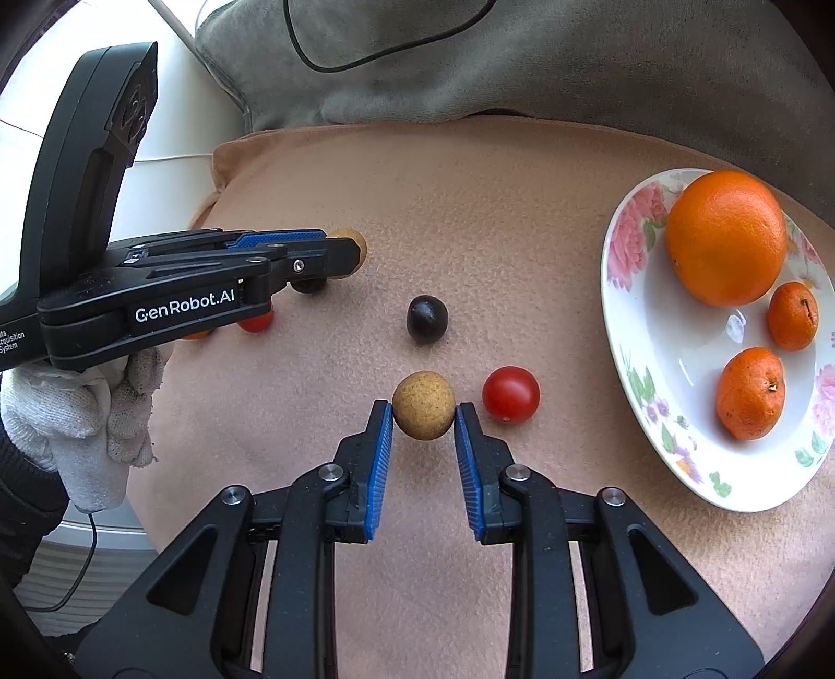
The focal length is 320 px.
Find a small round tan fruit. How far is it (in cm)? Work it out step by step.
Position in the image: (424, 399)
Edges: (423, 371), (423, 440)
Span in pixels = 440 - 371 = 69 px
Real span: about 2.7 cm
Depth = focal length * real span / span in pixels = 320 * 2.7 / 69 = 12.5 cm
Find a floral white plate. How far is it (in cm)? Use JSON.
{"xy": [671, 342], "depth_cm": 11.8}
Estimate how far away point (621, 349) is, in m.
0.107
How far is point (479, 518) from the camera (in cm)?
6.7
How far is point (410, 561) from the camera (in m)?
0.125
